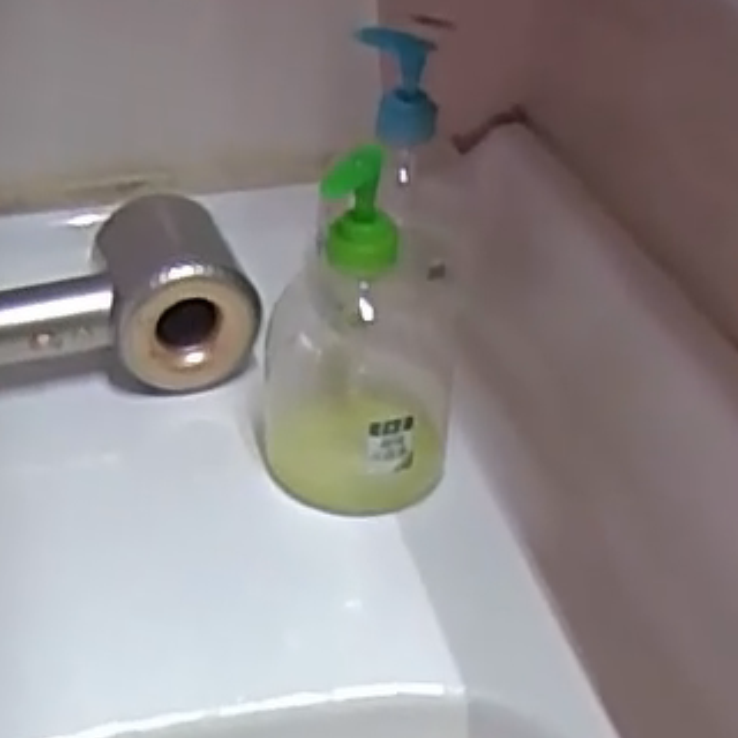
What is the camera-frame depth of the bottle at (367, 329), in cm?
59.0
